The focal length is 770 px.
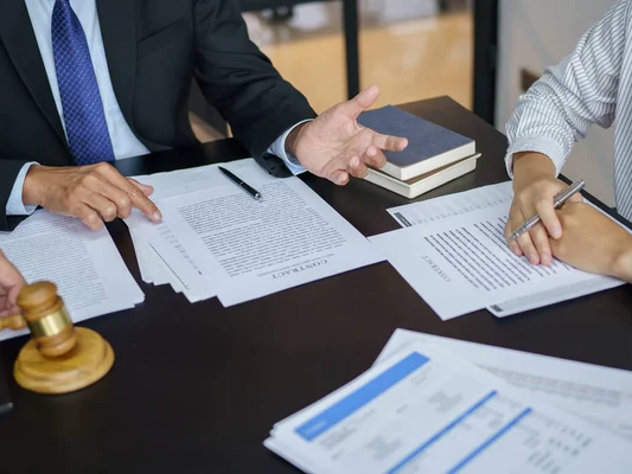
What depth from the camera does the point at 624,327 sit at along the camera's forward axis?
0.98 m

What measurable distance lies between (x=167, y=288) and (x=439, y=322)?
39 cm

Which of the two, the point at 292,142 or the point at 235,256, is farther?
the point at 292,142

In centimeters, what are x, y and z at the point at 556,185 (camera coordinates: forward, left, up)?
(122, -39, 8)

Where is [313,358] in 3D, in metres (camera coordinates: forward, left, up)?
(0.95, 0.00, -0.15)

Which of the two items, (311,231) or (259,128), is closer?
(311,231)

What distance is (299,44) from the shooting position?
141 inches

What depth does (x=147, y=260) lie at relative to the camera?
1.18 m

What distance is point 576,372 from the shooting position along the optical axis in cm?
90

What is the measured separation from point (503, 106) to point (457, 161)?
2.22m

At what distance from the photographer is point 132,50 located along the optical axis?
166 centimetres

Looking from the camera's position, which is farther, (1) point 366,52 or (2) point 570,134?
(1) point 366,52

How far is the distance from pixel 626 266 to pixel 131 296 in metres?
0.70

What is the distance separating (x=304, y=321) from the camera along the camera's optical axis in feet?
3.37

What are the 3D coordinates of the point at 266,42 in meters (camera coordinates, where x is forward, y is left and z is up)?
(3.49, 0.23, 0.89)

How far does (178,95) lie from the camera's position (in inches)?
70.1

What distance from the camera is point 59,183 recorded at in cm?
134

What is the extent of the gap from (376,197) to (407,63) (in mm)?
2493

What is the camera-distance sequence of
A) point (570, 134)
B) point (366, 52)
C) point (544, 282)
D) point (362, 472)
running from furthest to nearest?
point (366, 52) → point (570, 134) → point (544, 282) → point (362, 472)

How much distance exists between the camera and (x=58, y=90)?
1.64 m

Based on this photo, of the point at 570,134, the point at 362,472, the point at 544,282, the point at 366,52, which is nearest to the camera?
the point at 362,472

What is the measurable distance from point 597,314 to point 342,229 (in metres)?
0.42

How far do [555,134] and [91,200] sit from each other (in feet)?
2.82
